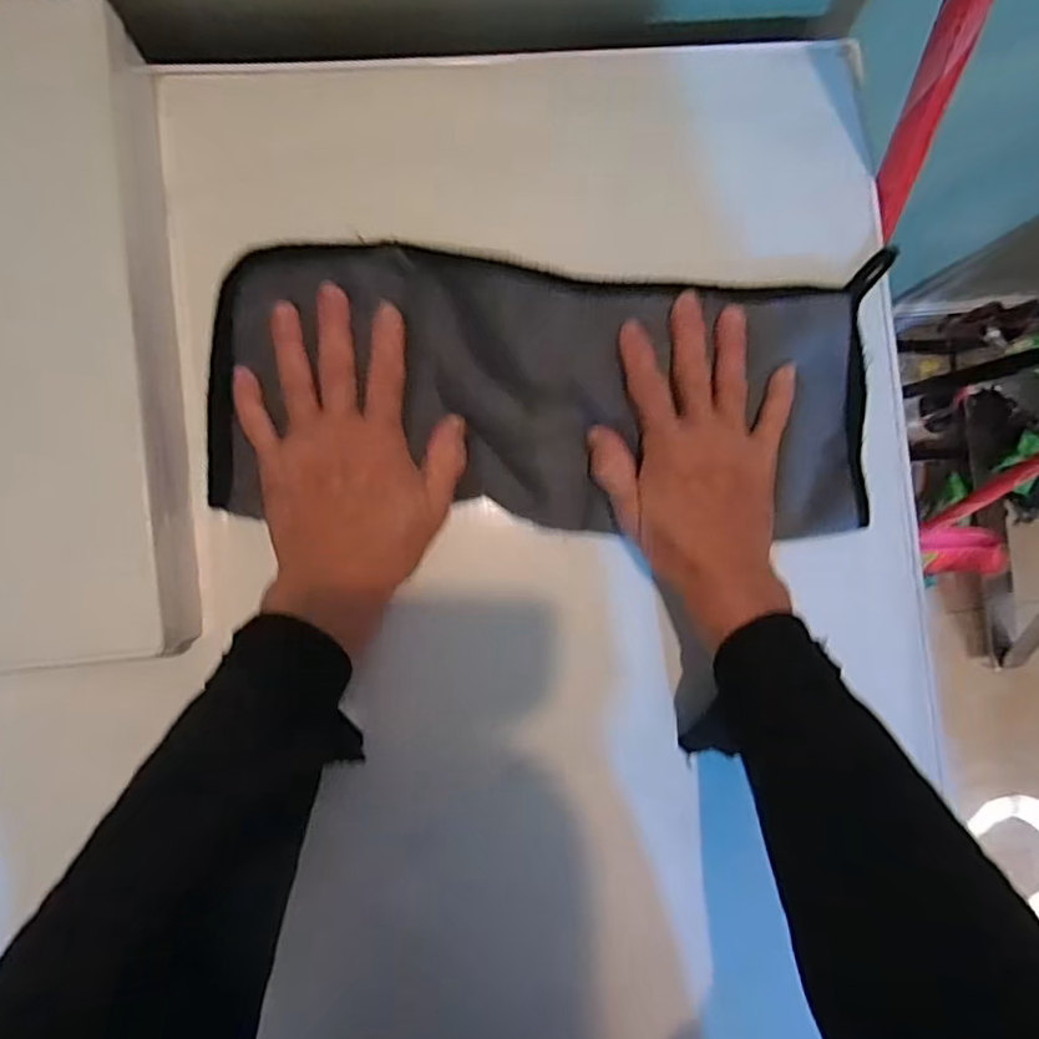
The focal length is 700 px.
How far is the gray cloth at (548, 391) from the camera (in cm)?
37.8
